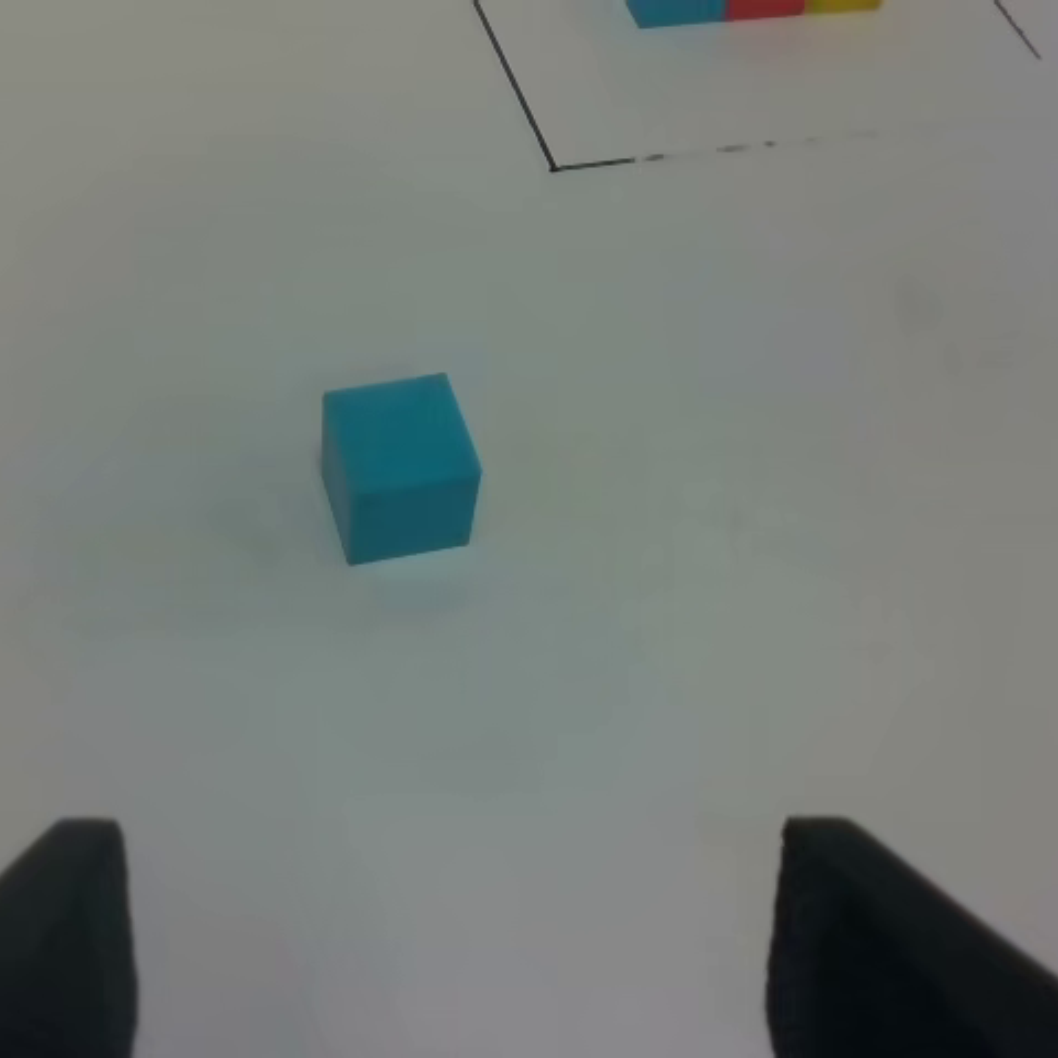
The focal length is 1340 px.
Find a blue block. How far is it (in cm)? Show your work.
Pixel: (400, 452)
Opposite edges: (386, 384), (415, 551)
Size in the image = sqrt((415 - 386)^2 + (551 - 384)^2) = 169 px
True size ≈ 5.4 cm
Depth = focal length * true size / size in the image = 1340 * 5.4 / 169 = 42.8 cm
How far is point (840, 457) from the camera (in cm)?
47.3
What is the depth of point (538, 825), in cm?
38.1
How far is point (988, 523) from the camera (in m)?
0.461
